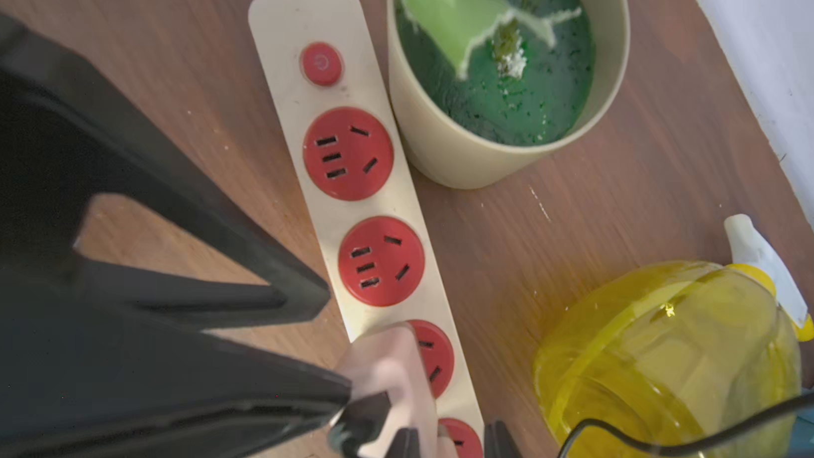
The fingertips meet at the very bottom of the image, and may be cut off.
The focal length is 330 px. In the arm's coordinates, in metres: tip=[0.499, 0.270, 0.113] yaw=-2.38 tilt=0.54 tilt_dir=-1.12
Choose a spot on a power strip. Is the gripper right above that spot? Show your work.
Power strip: at (367, 208)
Going straight down, the gripper lands at: (426, 409)
Error right in the image ≈ -0.023 m
Error up in the image ≈ 0.072 m
Image right, in the arm's axes = (cos(yaw), sin(yaw)) = (cos(-2.38), sin(-2.38)) = (-0.724, -0.690)
Image up, in the arm's axes = (-sin(yaw), cos(yaw)) = (0.690, -0.724)
Move = error right × image right + error up × image up = -0.023 × (-0.724, -0.690) + 0.072 × (0.690, -0.724) = (0.066, -0.036) m
Goal = tip + move = (0.499, 0.270) + (0.066, -0.036) = (0.565, 0.234) m
Length of the move = √(0.066² + (-0.036)²) = 0.075 m
Lined up (within 0.02 m)? 0.075 ≥ 0.02, so no
